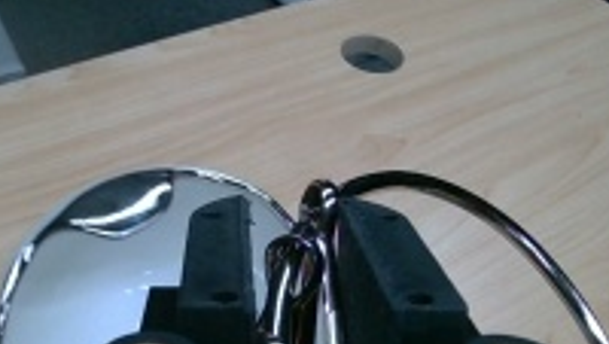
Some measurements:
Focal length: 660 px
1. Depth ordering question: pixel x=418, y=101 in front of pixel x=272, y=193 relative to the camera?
No
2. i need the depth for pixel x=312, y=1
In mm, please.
569 millimeters
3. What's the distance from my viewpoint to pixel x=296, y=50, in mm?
517 millimeters
